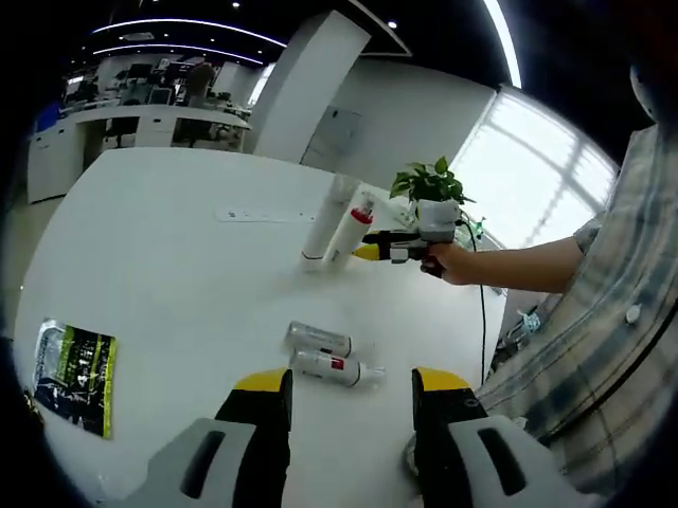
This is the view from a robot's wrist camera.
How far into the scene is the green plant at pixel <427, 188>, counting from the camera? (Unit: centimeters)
Its depth is about 91.2 cm.
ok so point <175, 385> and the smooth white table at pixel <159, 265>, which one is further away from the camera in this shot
The smooth white table at pixel <159, 265> is more distant.
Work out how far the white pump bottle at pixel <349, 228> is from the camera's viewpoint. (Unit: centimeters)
38.7 cm or so.
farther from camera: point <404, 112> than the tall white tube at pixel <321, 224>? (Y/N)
Y.
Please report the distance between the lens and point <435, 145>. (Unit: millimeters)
Somewhere near 2185 mm.
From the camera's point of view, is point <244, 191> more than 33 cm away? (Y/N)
Y.
